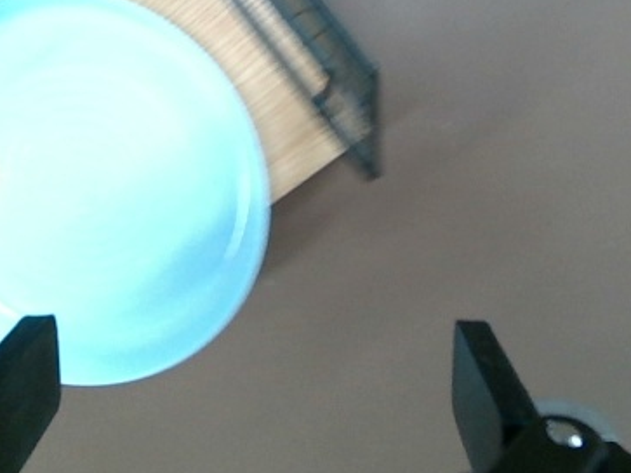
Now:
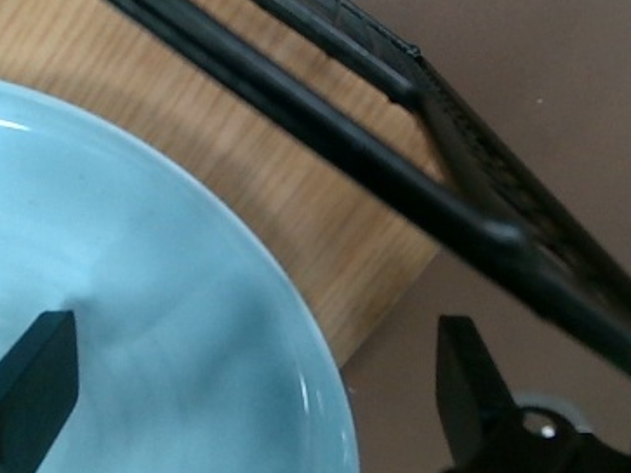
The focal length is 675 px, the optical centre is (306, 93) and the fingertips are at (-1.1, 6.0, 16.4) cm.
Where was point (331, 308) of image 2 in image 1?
[276, 170]
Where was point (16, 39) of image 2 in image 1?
out of view
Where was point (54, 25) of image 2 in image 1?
out of view
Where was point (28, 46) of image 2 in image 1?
[166, 2]
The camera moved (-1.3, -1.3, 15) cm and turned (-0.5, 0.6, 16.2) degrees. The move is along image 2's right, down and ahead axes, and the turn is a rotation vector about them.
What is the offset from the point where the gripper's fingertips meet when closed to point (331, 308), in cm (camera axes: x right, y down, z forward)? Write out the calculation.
In image 1: (276, 170)
Lens distortion: small
With the camera's turn undone = (276, 170) rotated by (0.5, -0.6, -16.2) degrees = (291, 170)
Disparity in y = 170 - 308 = -138 px
Pixels from centre = 170 - 93 = 77 px
Depth = (focal length * move down - pixels from centre * move ahead) / disparity = (675 * (-1.3) - 77 * 15) / (-138) = (-877.5 - 1155) / (-138) = -2032.5 / (-138) = 14.7 cm
Right of the camera = (x - centre x) * depth / focal length = (331 - 306) * 14.7 / 675 = 0.5 cm
Down from the camera = (y - centre y) * depth / focal length = (308 - 93) * 14.7 / 675 = 4.7 cm
Offset = (right, down, depth) - fingertips = (0.5, 4.7, 14.7) - (-1.1, 6.0, 16.4) = (1.6, -1.3, -1.7) cm
Between the fingers? maybe
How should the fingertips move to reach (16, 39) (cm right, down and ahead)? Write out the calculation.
In image 1: out of view, so can't triangulate
Depth ~ 14.7 cm
Right of the camera = (x - centre x) * depth / focal length = (16 - 306) * 14.7 / 675 = -6.3 cm
Down from the camera = (y - centre y) * depth / focal length = (39 - 93) * 14.7 / 675 = -1.2 cm
Offset = (right, down, depth) - fingertips = (-6.3, -1.2, 14.7) - (-1.1, 6.0, 16.4) = (-5.2, -7.2, -1.7) cm
Between the fingers? no
